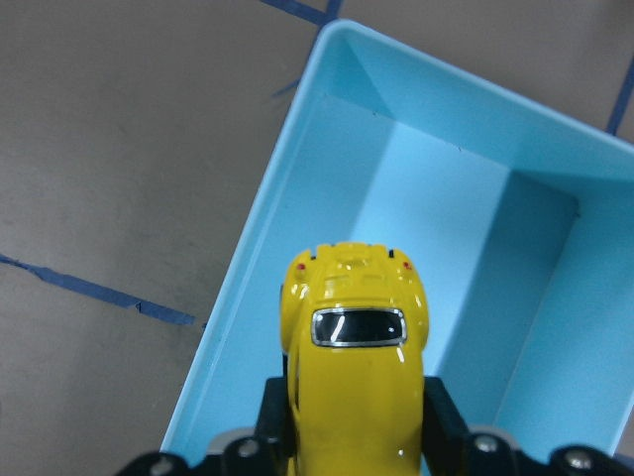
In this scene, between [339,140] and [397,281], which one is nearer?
[397,281]

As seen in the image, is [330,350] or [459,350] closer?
[330,350]

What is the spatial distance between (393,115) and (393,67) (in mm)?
70

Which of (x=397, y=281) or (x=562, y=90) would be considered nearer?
(x=397, y=281)

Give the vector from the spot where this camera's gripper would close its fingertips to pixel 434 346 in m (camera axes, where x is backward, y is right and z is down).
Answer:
(-0.185, 0.073, 0.024)

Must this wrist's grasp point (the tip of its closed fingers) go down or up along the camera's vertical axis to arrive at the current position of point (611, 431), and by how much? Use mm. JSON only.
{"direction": "down", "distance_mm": 52}

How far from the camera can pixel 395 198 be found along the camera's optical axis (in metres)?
0.336

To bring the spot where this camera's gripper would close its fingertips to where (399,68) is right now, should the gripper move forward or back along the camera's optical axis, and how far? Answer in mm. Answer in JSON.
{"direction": "forward", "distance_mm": 96}

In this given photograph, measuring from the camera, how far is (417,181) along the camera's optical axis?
1.105 feet

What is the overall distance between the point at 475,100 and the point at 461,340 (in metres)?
0.179

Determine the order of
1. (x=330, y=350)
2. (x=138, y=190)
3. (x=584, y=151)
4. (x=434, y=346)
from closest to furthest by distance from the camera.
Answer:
(x=330, y=350)
(x=584, y=151)
(x=138, y=190)
(x=434, y=346)

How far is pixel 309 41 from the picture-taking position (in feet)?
1.070

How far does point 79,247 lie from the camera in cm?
32.3

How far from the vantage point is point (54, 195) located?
0.319 m

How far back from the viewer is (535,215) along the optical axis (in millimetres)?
345

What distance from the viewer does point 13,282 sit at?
32.1 cm

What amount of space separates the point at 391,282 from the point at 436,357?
222 mm

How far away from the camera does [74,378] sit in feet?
1.076

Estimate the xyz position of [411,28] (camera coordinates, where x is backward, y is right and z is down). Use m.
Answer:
(-0.332, 0.064, -0.150)

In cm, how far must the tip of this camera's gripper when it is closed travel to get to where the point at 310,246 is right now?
18.0

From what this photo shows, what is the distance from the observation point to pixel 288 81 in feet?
1.072

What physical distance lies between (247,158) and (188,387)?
6.24 inches

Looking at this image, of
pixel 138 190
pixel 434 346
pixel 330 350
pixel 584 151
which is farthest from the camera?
pixel 434 346

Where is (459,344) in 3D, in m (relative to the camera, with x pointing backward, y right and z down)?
(-0.347, 0.103, 0.083)

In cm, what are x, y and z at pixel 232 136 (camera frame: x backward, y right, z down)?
(-32.6, -6.5, -7.0)

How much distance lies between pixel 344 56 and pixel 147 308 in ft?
0.716

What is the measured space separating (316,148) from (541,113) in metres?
0.147
